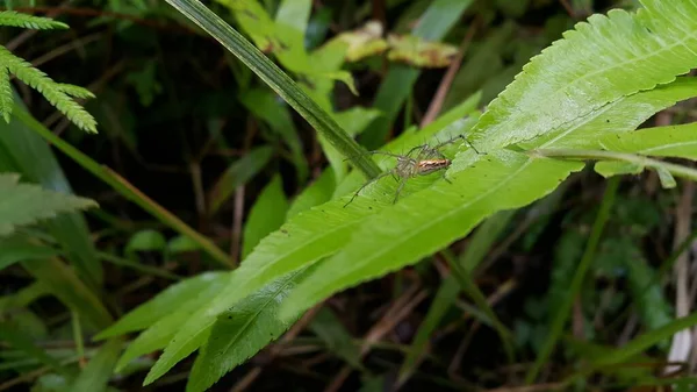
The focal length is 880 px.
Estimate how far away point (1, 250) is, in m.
0.251
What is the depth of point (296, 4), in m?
0.296
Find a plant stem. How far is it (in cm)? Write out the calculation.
Pixel: (123, 186)
Edges: (14, 109), (232, 265)
Apparent size = √((232 − 14)² + (265 − 109)²) = 268 px
Actual size ≈ 7.5 cm
Distance from the camera = focal length × actual size / apparent size = 880 × 7.5 / 268 = 24.6 cm
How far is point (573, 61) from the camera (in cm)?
18.3
